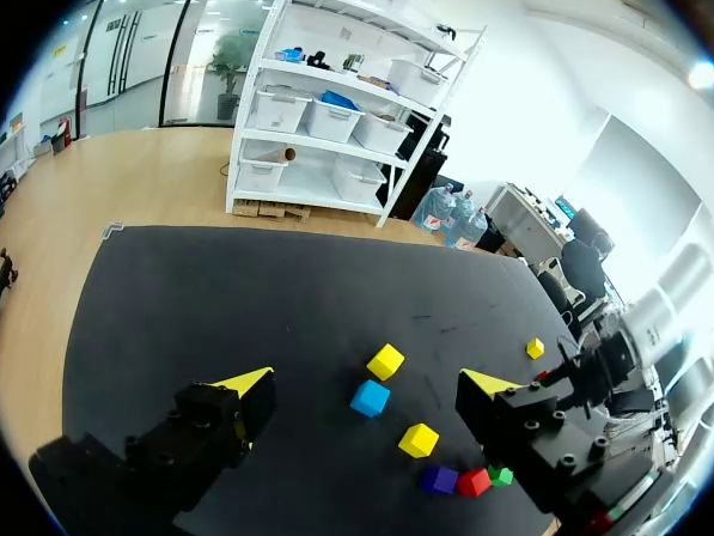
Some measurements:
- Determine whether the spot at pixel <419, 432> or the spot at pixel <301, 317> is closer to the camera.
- The closer one is the spot at pixel <419, 432>.
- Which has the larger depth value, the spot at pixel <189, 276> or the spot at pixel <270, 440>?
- I'd go with the spot at pixel <189, 276>.
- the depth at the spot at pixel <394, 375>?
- I'd estimate 0.310 m.
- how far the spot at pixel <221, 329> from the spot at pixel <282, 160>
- 1.299 m
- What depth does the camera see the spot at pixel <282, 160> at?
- Roughly 1.328 m from the viewpoint.
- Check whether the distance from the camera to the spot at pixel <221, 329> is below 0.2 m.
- Nope.
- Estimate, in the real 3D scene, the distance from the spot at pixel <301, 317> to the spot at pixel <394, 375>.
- They're about 0.144 m apart.
